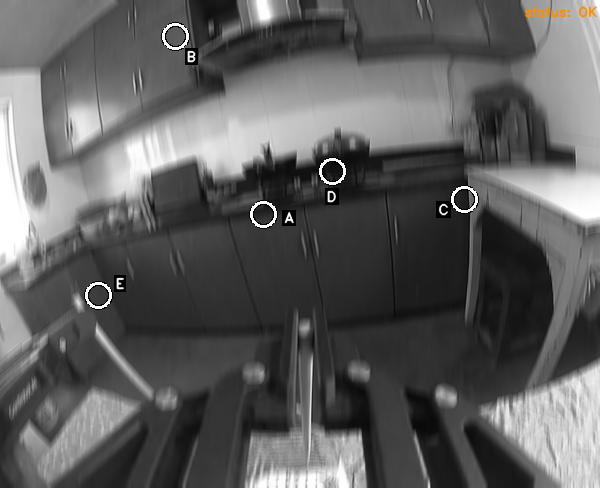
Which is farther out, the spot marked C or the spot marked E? spot marked E
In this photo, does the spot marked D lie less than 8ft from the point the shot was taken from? Yes.
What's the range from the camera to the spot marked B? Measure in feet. 3.8
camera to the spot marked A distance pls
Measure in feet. 4.2
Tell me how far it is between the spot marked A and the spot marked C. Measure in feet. 3.1
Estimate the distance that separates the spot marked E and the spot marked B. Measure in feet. 5.7
